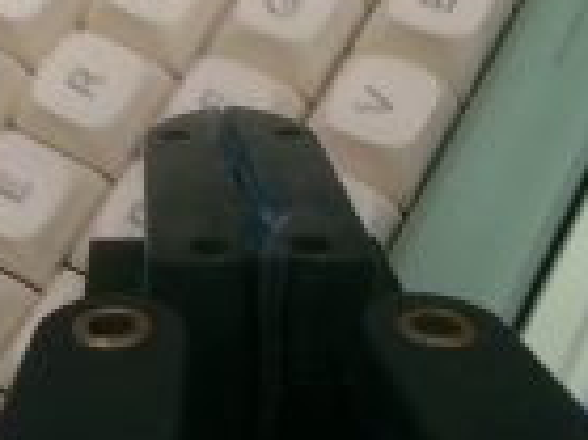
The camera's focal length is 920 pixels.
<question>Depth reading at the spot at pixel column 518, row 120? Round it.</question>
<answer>12 cm</answer>
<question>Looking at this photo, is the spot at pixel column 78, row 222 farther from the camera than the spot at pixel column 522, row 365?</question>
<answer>Yes</answer>
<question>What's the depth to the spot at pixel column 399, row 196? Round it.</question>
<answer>12 cm</answer>
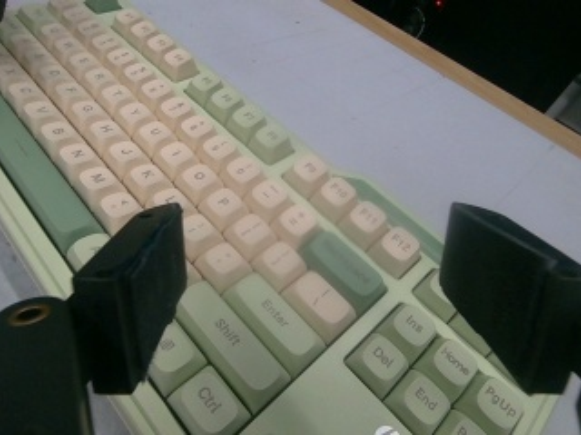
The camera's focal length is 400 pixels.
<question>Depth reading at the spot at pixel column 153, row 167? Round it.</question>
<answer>18 cm</answer>
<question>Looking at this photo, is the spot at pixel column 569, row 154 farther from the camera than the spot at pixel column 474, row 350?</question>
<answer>Yes</answer>
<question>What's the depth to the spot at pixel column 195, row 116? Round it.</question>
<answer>21 cm</answer>
